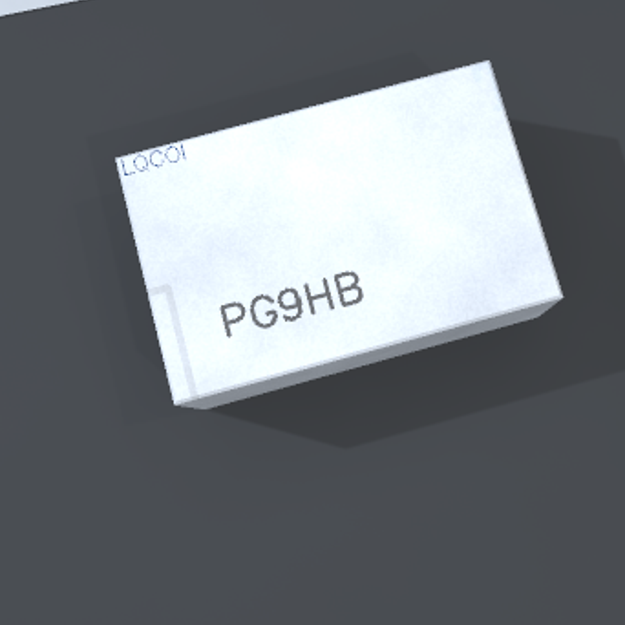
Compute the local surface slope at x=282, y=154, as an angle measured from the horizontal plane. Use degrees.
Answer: approximately 0 deg
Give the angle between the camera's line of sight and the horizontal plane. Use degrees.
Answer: approximately 82 deg
